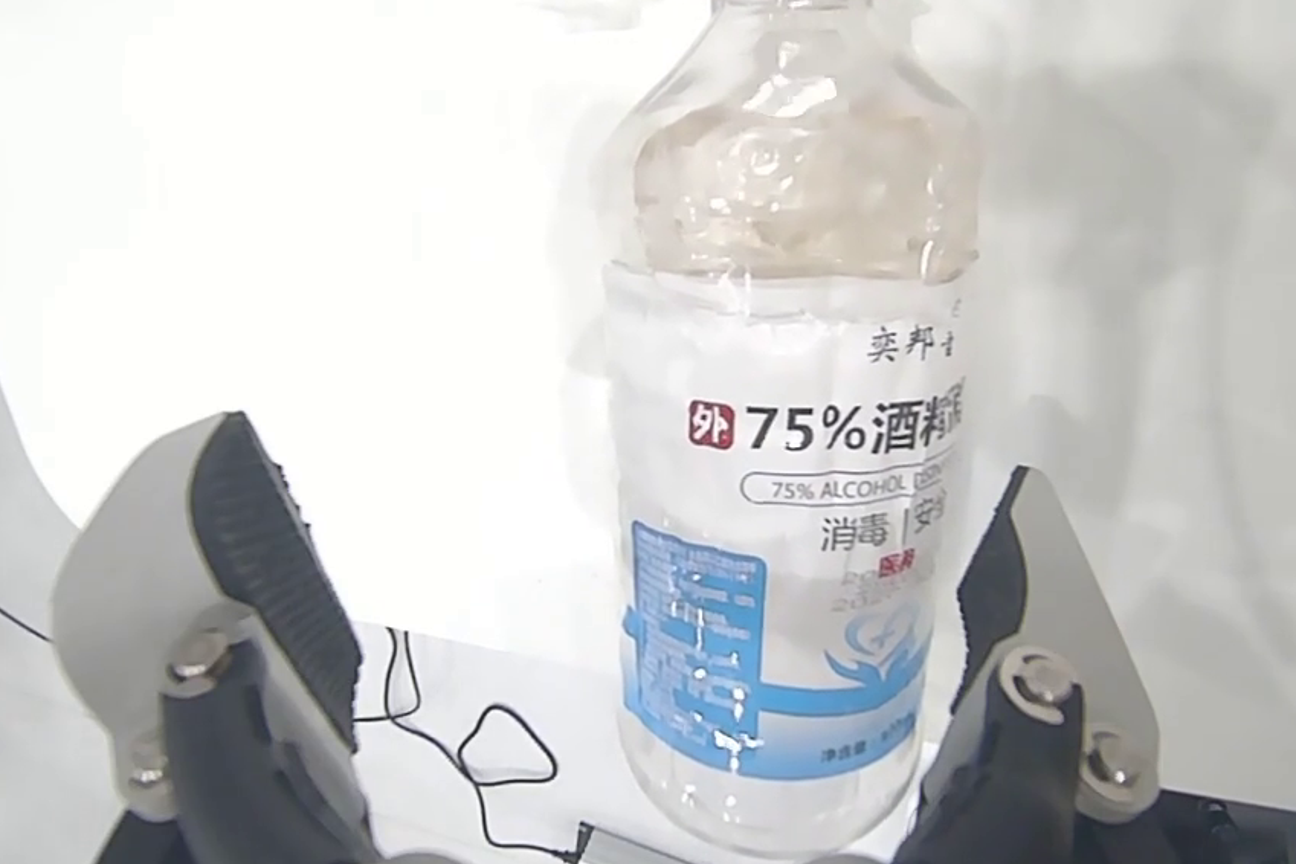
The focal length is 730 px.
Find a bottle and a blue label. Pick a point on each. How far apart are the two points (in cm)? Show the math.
Bottle: pixel (797, 238), depth ≈ 9.8 cm
Blue label: pixel (696, 625), depth ≈ 11.7 cm
Offset in the image plane ≈ 5.8 cm
Depth offset = 11.7 - 9.8 = 1.9 cm
Straight-line distance = √(offset in the image plane² + depth offset²) = √(5.8² + 1.9²) = 6.1 cm
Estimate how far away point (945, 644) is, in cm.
18.1
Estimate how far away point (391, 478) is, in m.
0.220
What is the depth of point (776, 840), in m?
0.125
